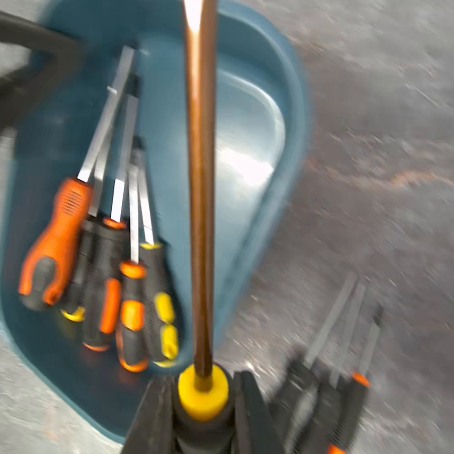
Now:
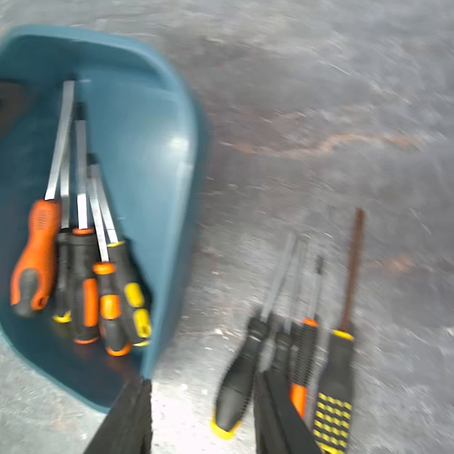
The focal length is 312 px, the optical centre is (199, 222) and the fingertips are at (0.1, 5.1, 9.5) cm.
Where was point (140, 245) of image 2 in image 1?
[177, 251]
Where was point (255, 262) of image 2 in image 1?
[302, 295]
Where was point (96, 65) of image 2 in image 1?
[165, 35]
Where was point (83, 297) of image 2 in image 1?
[103, 298]
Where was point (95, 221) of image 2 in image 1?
[130, 215]
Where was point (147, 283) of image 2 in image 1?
[179, 296]
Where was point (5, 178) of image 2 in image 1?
[36, 147]
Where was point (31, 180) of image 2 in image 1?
[64, 154]
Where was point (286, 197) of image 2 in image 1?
[347, 229]
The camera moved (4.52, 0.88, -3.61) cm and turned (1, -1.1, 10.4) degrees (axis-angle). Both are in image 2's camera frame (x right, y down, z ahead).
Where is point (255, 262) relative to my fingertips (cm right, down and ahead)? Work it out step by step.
Same point in image 1: (302, 295)
Lens distortion: small
Corrected for the turn = (302, 295) rotated by (-1, 1.1, -10.4) degrees = (321, 281)
Shift in x = 321 − 255 = 66 px
Pixels from centre = 321 − 199 = 122 px
Depth = (focal length × move right − pixels from centre × move ahead) / shift = (312 × 4.52 − 122 × (-3.61)) / 66 = (1410.24 − (-440.42)) / 66 = 1850.66 / 66 = 28.0 cm
Right of the camera ≈ 5.1 cm
Down from the camera ≈ 3.3 cm
Offset = (right, down, depth) − fingertips = (5.1, 3.3, 28.0) − (0.1, 5.1, 9.5) = (5.0, -1.8, 18.5) cm
If I closed now, would that point be between the fingertips? no
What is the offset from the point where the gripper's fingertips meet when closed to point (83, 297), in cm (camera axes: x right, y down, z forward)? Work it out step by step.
Same point in image 1: (103, 298)
Lens distortion: small
Corrected for the turn = (103, 298) rotated by (-1, 1.1, -10.4) degrees = (125, 319)
Shift in x = 125 − 83 = 42 px
Pixels from centre = 125 − 199 = -74 px
Depth = (focal length × move right − pixels from centre × move ahead) / shift = (312 × 4.52 − (-74) × (-3.61)) / 42 = (1410.24 − 267.14) / 42 = 1143.1 / 42 = 27.2 cm
Right of the camera ≈ -10.1 cm
Down from the camera ≈ 6.1 cm
Offset = (right, down, depth) − fingertips = (-10.1, 6.1, 27.2) − (0.1, 5.1, 9.5) = (-10.2, 1.0, 17.7) cm
If I closed now, would that point be between the fingertips? no
